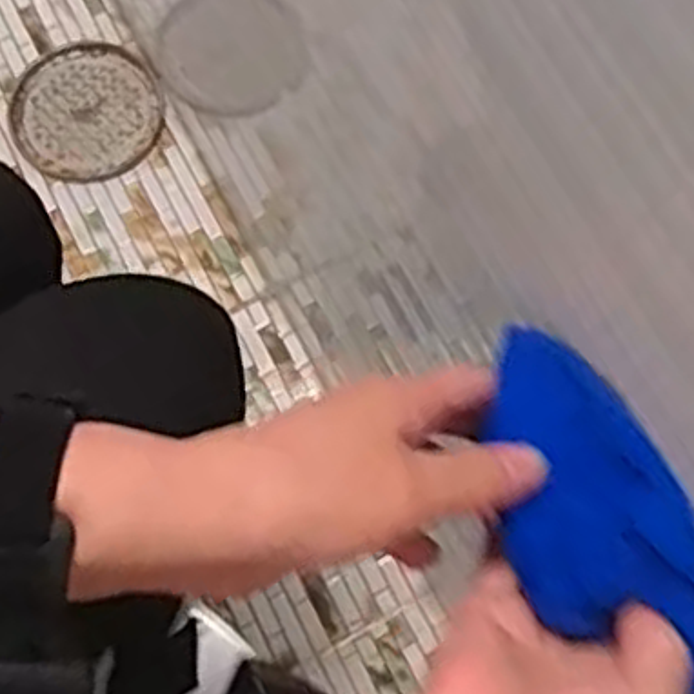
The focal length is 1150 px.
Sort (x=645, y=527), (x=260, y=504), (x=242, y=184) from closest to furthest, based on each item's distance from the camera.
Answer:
(x=260, y=504) → (x=645, y=527) → (x=242, y=184)

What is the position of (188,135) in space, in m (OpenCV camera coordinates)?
(-0.156, -0.208, 1.117)

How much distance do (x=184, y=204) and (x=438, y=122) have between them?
0.258 metres

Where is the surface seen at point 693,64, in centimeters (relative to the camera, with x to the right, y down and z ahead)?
(8.8, -7.1, 28.2)

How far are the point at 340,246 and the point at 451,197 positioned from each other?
0.380ft

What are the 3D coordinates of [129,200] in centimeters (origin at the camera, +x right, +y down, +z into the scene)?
(-20.9, -14.1, 110.4)

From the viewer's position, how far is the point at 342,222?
109.6 cm

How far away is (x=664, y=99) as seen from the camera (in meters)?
0.303

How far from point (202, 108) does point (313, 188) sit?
14.0cm

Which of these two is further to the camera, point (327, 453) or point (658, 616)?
point (658, 616)

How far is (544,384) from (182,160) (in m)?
0.773

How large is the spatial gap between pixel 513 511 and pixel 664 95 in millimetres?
149

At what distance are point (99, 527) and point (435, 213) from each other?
2.641ft

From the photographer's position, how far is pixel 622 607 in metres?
0.377

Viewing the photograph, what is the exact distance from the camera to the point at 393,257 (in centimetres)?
108.4

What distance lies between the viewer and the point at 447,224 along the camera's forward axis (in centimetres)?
108.4

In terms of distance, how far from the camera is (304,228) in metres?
1.098

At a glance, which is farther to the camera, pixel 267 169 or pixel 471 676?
pixel 267 169

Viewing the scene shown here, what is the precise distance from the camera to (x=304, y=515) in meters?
0.322

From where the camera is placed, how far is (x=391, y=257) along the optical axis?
1.084m

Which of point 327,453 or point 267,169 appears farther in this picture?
point 267,169

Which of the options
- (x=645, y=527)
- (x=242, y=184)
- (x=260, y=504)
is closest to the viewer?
(x=260, y=504)

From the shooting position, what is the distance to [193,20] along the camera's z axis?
1.154 meters
